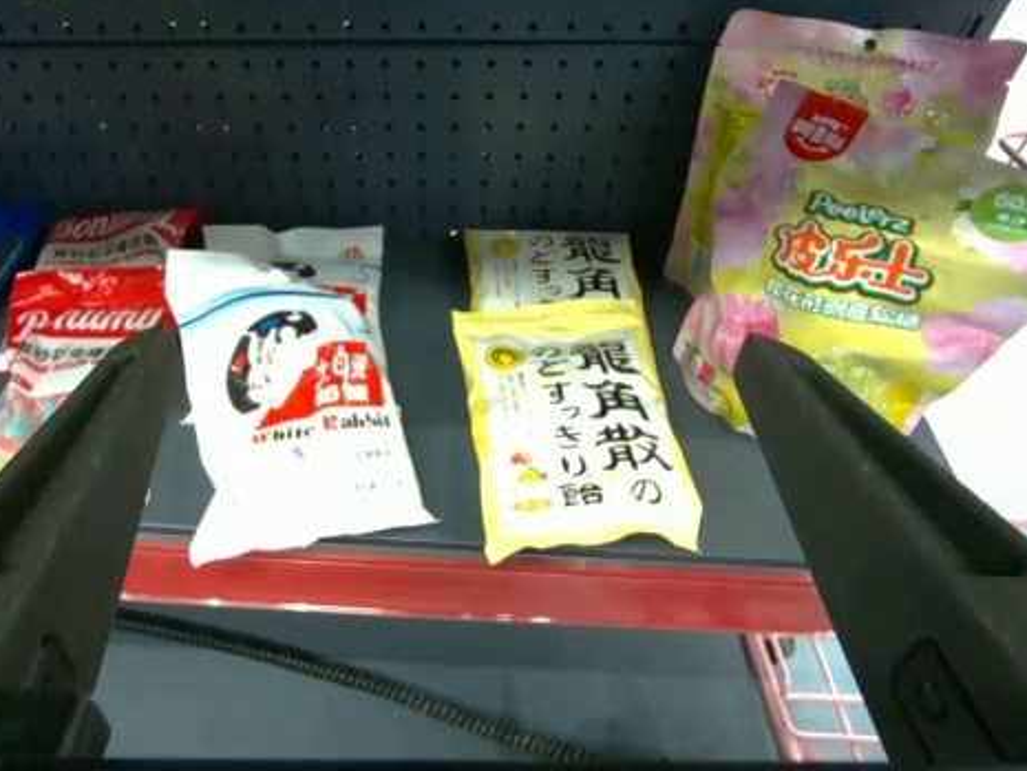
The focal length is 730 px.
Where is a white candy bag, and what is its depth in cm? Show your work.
Position in the image: (303, 449)
Endpoints: (192, 407), (390, 389)
Span in pixels = √((390 − 192)² + (407 − 389)²) = 199 px
Actual span ≈ 10.3 cm
Depth = focal length × actual span / span in pixels = 730 × 10.3 / 199 = 37.8 cm
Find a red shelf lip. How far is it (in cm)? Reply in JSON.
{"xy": [608, 593], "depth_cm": 34.8}
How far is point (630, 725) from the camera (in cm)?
60.4
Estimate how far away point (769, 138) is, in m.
0.342
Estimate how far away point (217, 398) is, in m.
0.376
